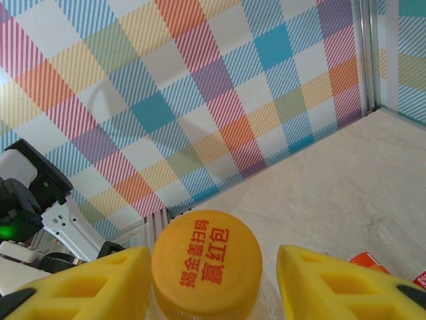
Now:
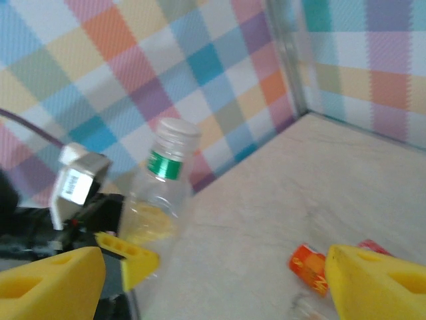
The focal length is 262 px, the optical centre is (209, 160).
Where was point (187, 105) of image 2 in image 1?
[247, 89]
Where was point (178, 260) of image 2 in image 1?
hidden
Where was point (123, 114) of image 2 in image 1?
[183, 93]
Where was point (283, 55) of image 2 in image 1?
[361, 40]
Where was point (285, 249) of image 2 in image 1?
[335, 254]
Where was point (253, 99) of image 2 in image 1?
[319, 87]
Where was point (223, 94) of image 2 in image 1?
[287, 80]
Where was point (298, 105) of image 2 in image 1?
[369, 98]
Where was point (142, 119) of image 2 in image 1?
[201, 100]
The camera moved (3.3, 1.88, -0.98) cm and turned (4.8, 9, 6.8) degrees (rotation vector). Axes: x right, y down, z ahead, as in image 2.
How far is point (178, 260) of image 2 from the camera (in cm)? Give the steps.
Match in image 1: hidden, so can't triangulate
Depth by eye: about 63.7 cm
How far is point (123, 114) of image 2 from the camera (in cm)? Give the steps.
Match in image 1: (183, 93)
Lens distortion: small
With the camera's turn undone = (183, 93) rotated by (-4.8, -9, -6.8) degrees = (135, 120)
Shift in x = 135 - 123 = 12 px
Pixels from centre = 135 - 209 = -74 px
Depth = (focal length * move right - pixels from centre * move ahead) / shift = (262 * 3.3 - (-74) * (-0.98)) / 12 = (864.6 - 72.52) / 12 = 792.08 / 12 = 66.0 cm
